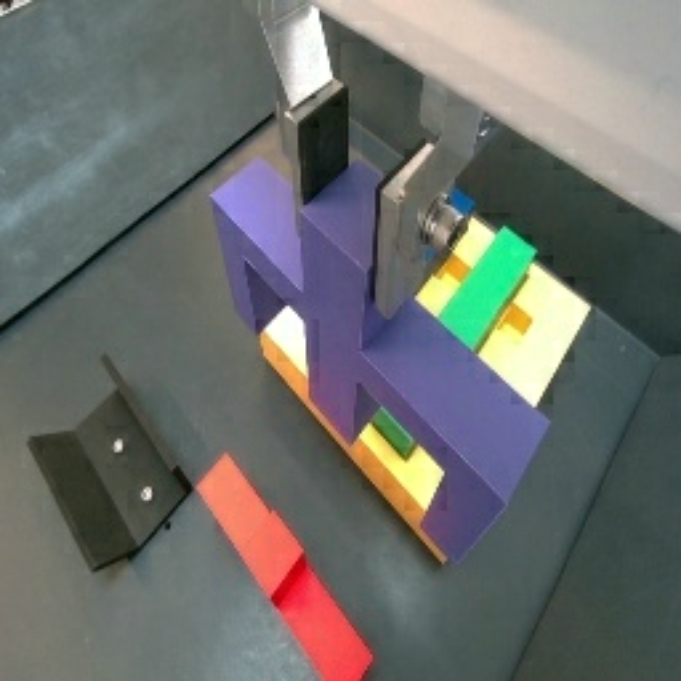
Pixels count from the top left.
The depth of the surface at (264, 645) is 0.333 meters.
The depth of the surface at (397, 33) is 0.077 meters.
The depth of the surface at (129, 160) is 0.518 meters.
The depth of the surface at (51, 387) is 0.433 meters.
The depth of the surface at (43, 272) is 0.478 meters.
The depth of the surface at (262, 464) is 0.396 meters.
